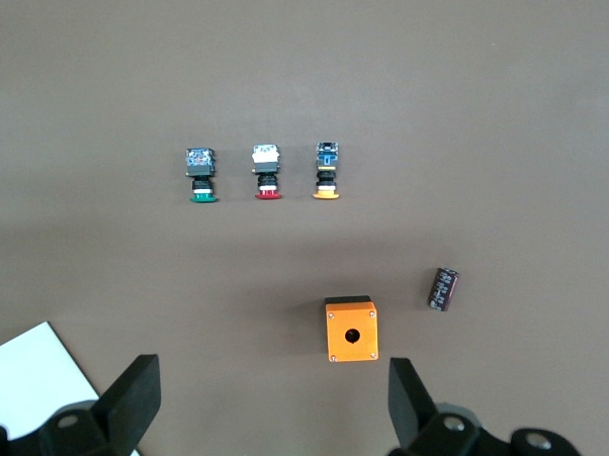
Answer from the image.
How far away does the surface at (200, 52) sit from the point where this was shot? About 56.9 cm
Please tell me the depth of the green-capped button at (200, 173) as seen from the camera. About 56.6 cm
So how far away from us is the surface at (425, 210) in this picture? About 60.0 cm
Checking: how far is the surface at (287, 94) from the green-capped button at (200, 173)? About 17.3 cm
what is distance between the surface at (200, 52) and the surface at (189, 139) About 12.7 cm
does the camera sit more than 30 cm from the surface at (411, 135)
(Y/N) Y
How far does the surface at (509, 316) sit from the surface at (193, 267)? About 51.0 cm
